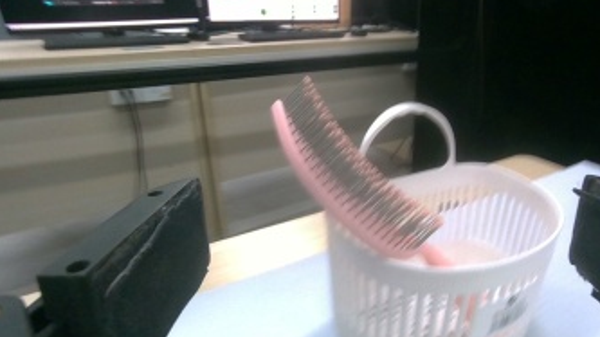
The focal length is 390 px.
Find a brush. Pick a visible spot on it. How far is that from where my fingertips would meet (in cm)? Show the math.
Where the fingertips would meet: at (383, 193), depth ≈ 11.4 cm
Brush: at (355, 172), depth ≈ 20.2 cm
Forward = object depth − fingertip depth = 20.2 − 11.4 = 8.8 cm
Right of the fingertips ≈ -0.7 cm
Down from the fingertips ≈ -0.5 cm
Straight-line distance = √(forward² + right² + down²) = √(8.8² + (-0.7)² + (-0.5)²) = 8.8 cm
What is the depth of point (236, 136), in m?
1.457
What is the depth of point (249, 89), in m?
1.418
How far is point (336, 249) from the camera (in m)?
0.240
